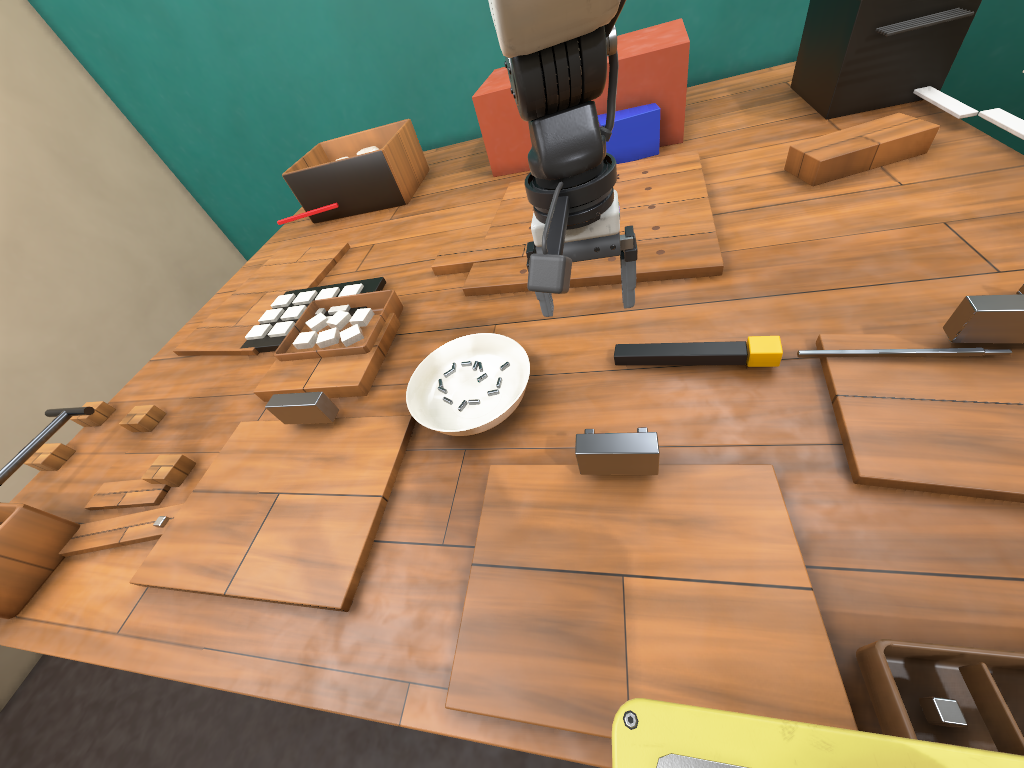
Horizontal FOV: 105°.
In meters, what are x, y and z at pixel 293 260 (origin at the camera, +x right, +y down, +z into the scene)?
(-0.653, -0.369, 1.171)

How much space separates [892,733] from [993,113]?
1127 millimetres

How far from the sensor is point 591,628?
0.385m

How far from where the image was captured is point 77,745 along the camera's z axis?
45.45 inches

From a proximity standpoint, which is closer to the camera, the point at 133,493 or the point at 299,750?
the point at 133,493

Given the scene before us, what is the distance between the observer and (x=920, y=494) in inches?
15.99

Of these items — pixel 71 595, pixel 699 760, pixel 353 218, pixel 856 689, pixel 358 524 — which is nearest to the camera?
pixel 699 760

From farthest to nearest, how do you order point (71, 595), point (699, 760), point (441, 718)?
point (71, 595) > point (441, 718) > point (699, 760)

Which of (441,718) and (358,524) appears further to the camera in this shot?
(358,524)

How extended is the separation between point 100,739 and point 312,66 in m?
2.304

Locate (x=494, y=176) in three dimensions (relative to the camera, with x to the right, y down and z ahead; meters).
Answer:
(-0.056, -0.663, 1.253)

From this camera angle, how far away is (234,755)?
104.1 centimetres

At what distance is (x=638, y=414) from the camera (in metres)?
0.552

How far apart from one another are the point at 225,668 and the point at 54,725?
58.59 inches

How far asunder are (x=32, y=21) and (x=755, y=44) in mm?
2569

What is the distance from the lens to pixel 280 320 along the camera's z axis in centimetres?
94.9

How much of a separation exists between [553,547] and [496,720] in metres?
0.164

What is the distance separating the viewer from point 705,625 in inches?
14.37

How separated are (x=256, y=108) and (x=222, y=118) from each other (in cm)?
18.1

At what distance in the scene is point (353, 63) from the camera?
1.448m

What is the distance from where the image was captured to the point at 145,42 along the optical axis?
148.5cm

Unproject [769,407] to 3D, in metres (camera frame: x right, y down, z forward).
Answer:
(0.335, 0.031, 0.510)
